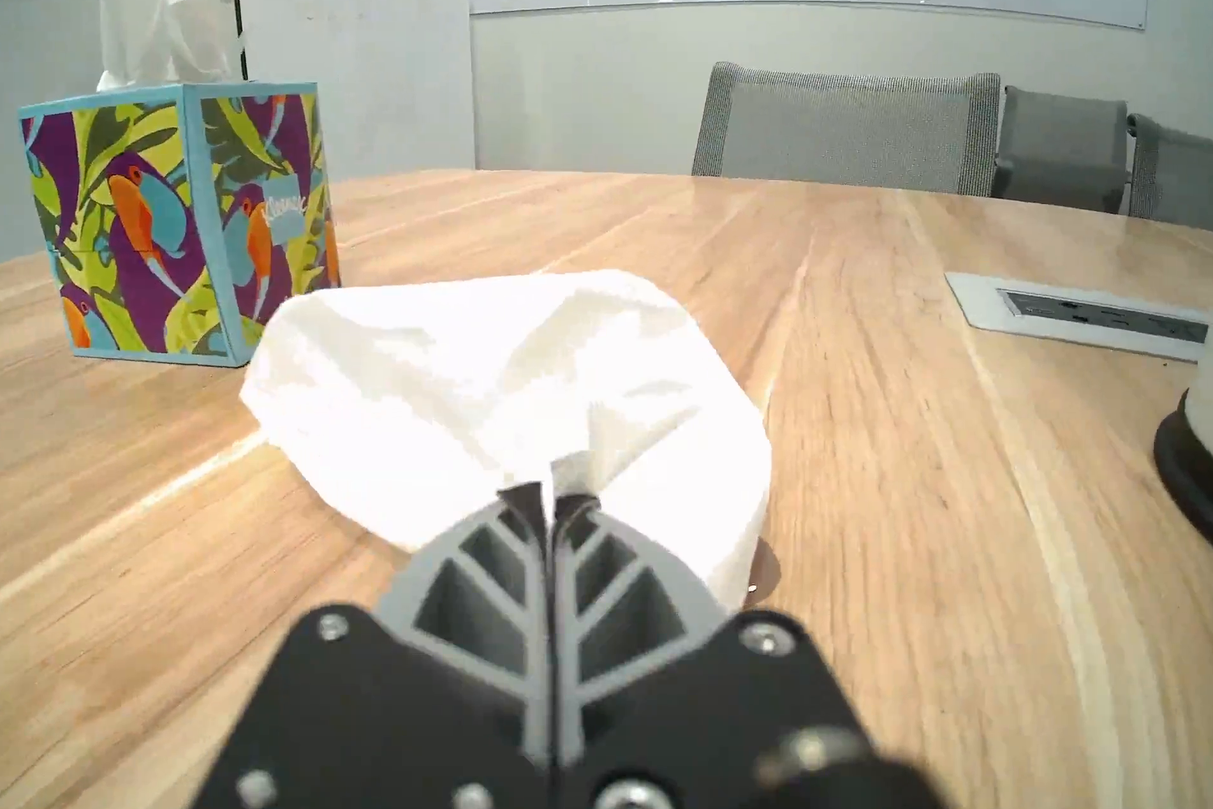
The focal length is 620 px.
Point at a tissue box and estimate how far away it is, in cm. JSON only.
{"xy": [183, 209], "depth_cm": 26.1}
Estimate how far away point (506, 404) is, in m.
0.15
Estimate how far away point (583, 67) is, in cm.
274.6
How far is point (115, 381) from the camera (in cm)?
27.7
